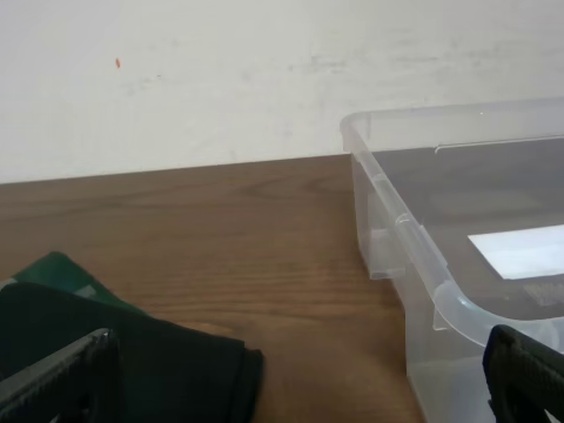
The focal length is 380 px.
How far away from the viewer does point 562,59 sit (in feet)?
1.761

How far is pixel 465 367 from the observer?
0.176 meters

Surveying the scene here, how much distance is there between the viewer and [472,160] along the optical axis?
1.216 ft

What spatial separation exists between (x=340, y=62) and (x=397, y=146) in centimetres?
23.5

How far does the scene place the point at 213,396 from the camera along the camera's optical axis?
232 millimetres

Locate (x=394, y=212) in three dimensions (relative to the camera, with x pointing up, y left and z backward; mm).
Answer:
(0, -64, -216)

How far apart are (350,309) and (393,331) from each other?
0.136 feet

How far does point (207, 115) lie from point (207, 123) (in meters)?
0.013

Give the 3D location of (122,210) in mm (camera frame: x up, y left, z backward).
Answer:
(1, 213, -519)

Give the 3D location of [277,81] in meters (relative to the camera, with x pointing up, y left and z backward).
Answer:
(0.188, 0.006, -0.552)

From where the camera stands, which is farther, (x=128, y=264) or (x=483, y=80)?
(x=483, y=80)

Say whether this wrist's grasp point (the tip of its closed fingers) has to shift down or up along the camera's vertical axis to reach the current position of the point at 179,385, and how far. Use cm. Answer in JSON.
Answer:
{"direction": "down", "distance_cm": 7.3}

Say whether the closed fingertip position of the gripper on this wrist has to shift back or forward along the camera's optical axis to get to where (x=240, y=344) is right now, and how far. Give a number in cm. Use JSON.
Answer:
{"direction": "forward", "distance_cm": 17.8}

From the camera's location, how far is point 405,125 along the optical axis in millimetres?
351

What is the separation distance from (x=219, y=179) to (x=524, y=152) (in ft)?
1.307

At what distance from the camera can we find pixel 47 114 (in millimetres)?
574

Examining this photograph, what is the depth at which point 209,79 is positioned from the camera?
551 mm

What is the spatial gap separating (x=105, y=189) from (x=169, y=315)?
1.027 ft

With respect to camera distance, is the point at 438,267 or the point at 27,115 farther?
the point at 27,115

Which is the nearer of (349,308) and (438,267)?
(438,267)

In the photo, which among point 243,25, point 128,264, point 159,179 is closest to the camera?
point 128,264

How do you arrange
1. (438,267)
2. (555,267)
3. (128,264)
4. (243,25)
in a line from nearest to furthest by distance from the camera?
(438,267), (555,267), (128,264), (243,25)

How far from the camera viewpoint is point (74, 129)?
0.587 meters

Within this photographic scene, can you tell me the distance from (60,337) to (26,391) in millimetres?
202

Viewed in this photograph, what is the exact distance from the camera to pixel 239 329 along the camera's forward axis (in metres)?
0.325

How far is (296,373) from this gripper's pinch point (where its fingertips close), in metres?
0.207

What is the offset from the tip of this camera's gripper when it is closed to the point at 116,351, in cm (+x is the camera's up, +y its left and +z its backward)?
(-0.2, 4.4, -0.2)
